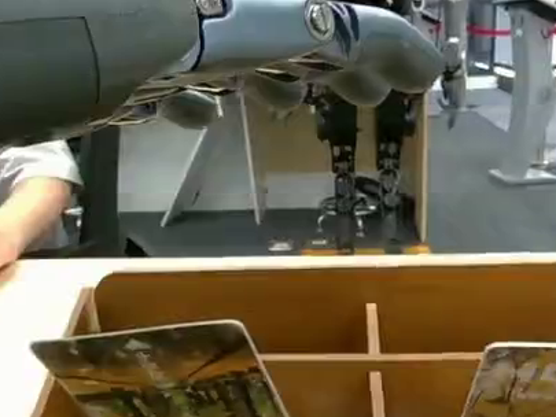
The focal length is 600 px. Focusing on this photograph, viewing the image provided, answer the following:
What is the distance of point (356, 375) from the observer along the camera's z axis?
0.524 feet

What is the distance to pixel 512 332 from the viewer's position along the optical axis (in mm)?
180

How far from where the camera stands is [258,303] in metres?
0.186

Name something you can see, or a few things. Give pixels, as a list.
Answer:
- patterned card [164,379]

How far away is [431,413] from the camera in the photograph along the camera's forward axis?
160 millimetres

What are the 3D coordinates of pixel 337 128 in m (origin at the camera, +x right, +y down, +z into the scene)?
(0.208, -0.282, 2.135)

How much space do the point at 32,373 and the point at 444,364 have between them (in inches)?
12.13

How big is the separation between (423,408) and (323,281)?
0.152 feet

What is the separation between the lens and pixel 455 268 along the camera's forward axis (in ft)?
0.579

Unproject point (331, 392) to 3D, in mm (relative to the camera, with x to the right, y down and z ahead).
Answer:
(15, 51, 162)

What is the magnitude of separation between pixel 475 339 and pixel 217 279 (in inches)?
3.21

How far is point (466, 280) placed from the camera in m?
0.177

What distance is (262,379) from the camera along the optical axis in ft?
0.442

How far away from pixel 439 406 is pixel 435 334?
0.027 meters

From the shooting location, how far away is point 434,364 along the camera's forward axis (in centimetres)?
15.7
